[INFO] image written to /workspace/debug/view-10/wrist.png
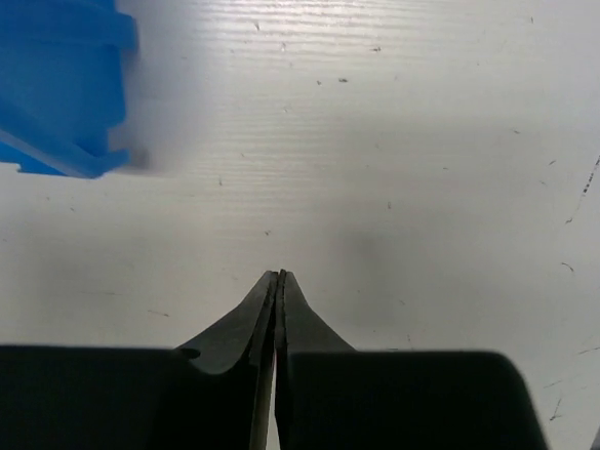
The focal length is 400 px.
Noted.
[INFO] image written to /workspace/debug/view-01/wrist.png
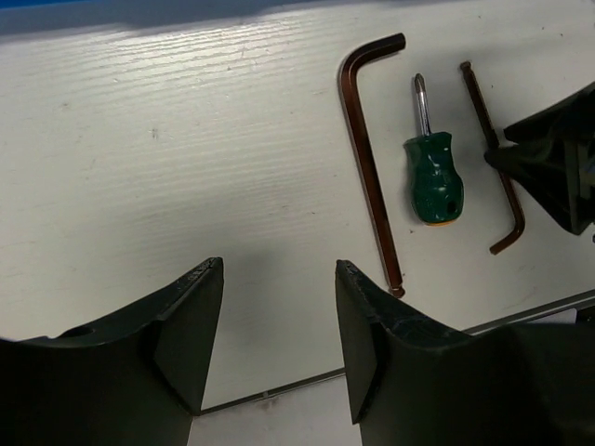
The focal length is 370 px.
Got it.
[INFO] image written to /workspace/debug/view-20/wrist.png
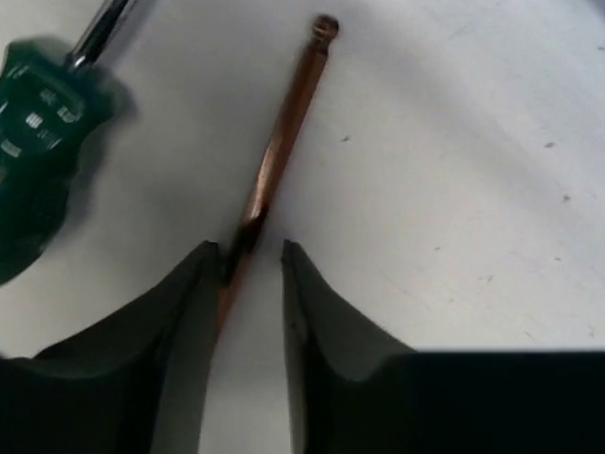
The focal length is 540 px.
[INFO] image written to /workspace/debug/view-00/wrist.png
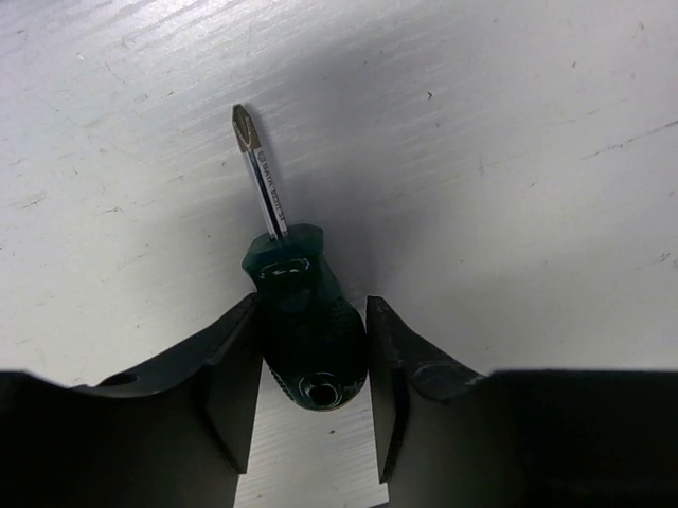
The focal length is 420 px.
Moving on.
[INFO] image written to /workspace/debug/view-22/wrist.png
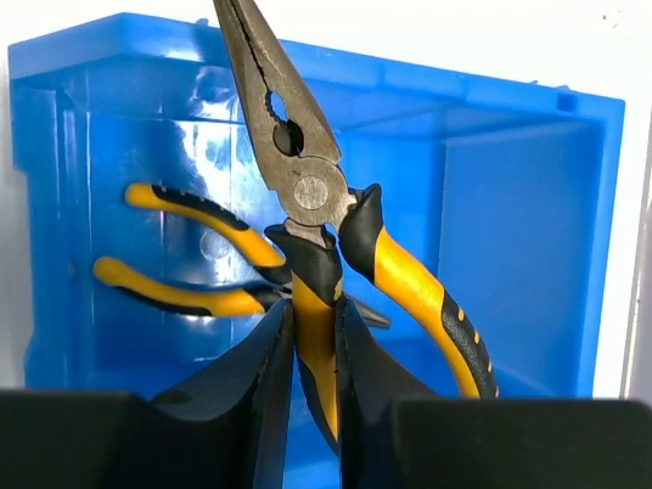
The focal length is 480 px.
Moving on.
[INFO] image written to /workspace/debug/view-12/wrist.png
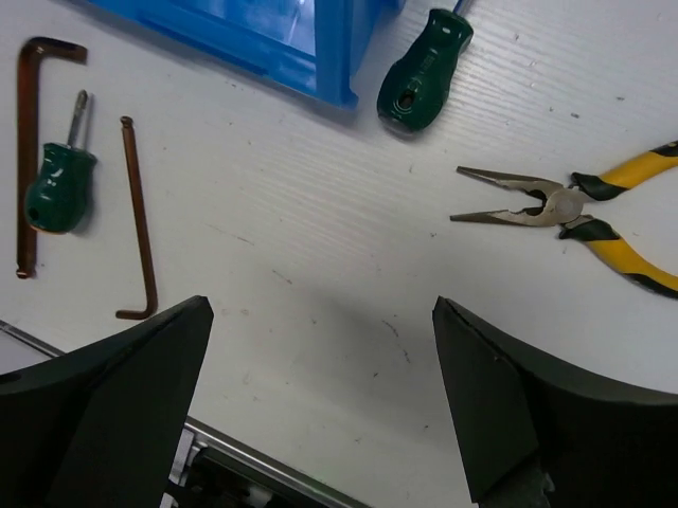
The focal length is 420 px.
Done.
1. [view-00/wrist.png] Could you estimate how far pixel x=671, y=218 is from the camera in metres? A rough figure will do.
0.15 meters
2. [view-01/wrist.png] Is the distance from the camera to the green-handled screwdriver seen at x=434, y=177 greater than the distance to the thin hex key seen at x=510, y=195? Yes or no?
no
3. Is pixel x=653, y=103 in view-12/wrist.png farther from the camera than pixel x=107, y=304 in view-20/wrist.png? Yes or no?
yes
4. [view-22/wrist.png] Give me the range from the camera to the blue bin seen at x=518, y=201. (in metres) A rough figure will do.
0.25 meters
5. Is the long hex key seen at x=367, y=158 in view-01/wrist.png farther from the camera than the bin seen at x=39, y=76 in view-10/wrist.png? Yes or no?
yes
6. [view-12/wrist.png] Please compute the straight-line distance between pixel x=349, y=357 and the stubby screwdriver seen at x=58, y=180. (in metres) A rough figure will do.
0.23 meters
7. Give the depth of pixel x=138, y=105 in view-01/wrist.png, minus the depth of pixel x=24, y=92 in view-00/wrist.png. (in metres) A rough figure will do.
0.10 meters
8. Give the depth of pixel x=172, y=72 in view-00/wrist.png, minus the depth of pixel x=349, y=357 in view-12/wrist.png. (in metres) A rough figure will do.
-0.17 meters
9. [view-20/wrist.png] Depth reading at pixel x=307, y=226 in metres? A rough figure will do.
0.15 meters
